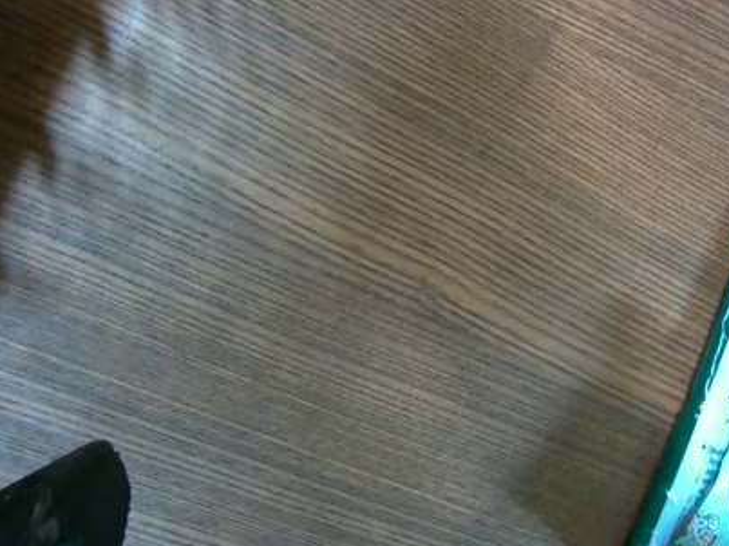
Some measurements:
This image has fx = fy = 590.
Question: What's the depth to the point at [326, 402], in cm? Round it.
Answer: Maybe 19 centimetres.

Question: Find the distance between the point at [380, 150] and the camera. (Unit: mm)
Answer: About 187 millimetres.

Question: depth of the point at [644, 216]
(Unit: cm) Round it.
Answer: That's 19 centimetres.

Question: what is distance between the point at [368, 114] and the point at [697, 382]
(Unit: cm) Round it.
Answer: Approximately 14 centimetres.

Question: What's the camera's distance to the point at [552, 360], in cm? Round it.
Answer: It's about 19 centimetres away.

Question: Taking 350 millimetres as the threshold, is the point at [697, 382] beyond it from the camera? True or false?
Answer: false

